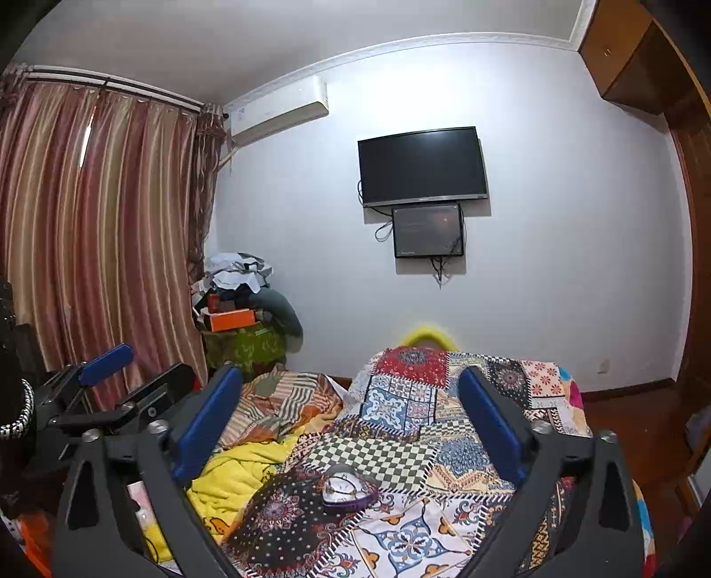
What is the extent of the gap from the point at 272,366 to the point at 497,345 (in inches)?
57.97

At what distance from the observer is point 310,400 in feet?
3.585

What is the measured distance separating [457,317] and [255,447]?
130.3cm

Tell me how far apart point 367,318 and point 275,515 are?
1.427 metres

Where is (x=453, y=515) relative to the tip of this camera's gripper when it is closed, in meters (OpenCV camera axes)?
(0.164, 0.306, 0.167)

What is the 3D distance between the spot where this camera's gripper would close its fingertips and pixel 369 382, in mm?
730

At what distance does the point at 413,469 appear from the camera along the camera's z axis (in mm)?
405

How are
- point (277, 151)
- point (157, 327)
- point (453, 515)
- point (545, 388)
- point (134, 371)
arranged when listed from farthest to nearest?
point (277, 151)
point (157, 327)
point (134, 371)
point (545, 388)
point (453, 515)

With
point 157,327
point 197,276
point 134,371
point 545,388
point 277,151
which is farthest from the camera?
point 197,276

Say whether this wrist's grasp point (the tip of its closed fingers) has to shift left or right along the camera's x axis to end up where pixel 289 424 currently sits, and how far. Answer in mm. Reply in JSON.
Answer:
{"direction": "left", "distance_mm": 217}

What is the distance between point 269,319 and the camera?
1.741 metres

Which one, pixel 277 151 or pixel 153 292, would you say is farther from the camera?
pixel 277 151

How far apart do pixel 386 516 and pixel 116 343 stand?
5.647ft

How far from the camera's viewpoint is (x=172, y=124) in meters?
1.547

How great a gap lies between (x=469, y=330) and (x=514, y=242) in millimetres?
573

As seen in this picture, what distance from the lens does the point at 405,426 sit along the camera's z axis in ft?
2.206

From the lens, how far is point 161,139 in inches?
58.20

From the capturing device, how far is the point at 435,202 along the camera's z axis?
1408mm

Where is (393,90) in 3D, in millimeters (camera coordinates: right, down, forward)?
(309, -1327, 1413)

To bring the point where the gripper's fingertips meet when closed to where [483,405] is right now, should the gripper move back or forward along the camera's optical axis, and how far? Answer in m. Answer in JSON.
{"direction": "back", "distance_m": 0.034}

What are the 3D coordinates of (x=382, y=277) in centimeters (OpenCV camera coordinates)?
(21.6, -10.0, 165.2)

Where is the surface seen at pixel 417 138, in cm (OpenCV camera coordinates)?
(40.9, -89.6, 137.0)

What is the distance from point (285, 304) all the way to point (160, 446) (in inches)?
68.20

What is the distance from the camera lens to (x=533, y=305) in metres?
1.312

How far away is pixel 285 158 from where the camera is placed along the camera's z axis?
179.9cm

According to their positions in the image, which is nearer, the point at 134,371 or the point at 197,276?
the point at 134,371

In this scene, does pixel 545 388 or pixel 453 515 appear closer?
pixel 453 515
